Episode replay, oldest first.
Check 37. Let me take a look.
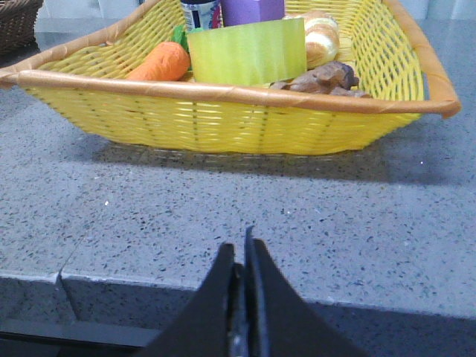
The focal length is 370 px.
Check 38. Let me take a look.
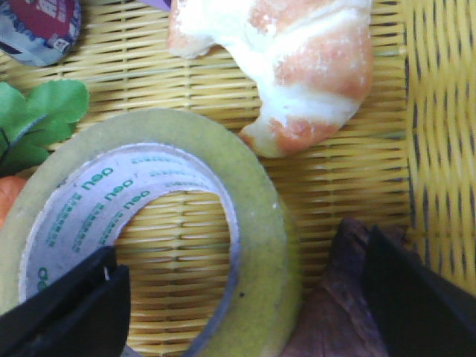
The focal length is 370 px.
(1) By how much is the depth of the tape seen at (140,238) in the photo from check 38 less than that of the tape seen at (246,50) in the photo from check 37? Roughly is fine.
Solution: 120 mm
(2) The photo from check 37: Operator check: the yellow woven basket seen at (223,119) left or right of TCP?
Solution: left
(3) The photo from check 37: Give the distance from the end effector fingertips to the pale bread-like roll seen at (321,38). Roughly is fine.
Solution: ~341 mm
